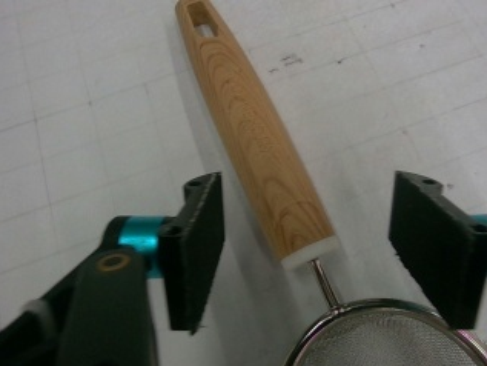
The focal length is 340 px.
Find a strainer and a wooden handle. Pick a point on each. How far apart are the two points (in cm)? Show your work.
Strainer: at (360, 339), depth ~ 9.2 cm
Wooden handle: at (274, 179), depth ~ 10.9 cm
Offset in the image plane ~ 5.0 cm
Depth offset = 10.9 - 9.2 = 1.7 cm
Straight-line distance = sqrt(offset in the image plane**2 + depth offset**2) = sqrt(5.0**2 + 1.7**2) = 5.3 cm
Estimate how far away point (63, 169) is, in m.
0.132
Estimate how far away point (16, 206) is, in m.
0.128
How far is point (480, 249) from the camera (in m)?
0.062
